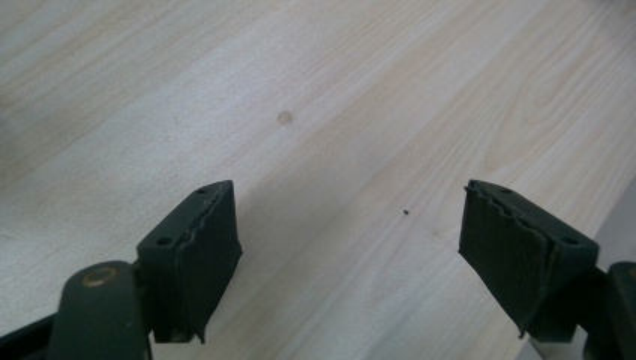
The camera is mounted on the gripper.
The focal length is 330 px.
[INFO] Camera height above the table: 127 mm.
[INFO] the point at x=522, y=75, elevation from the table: 0 mm.
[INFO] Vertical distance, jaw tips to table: 22 mm.
